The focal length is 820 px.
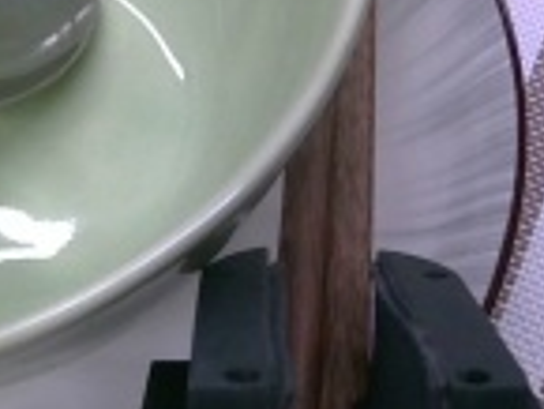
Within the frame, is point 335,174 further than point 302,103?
Yes

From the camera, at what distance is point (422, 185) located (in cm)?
14.4

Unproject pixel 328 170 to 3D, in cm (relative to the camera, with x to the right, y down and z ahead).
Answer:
(0.7, -0.4, 9.9)

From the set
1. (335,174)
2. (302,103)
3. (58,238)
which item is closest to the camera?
(302,103)

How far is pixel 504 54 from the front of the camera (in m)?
0.138

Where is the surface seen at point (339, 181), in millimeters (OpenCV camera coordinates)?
(8, -3, 98)

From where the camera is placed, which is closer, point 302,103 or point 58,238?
point 302,103

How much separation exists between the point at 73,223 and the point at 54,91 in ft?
0.080

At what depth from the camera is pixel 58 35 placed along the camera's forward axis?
0.142m

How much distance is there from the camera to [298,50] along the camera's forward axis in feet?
0.323

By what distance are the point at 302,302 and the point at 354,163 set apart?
0.018m

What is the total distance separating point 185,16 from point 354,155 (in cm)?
5.7

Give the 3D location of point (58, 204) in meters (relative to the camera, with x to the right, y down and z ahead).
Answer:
(-0.037, 0.000, 0.140)

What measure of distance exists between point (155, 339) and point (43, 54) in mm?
52

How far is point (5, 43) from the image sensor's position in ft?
0.454

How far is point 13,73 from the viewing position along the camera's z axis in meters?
0.136

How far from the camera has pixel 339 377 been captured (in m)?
0.092

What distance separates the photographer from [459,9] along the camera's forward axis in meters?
0.147

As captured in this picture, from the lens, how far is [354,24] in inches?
3.04

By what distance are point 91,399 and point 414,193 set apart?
66 mm

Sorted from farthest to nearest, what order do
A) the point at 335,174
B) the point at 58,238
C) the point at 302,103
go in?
the point at 58,238 → the point at 335,174 → the point at 302,103

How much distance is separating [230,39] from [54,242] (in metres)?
0.045

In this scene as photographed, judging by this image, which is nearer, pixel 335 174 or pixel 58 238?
pixel 335 174
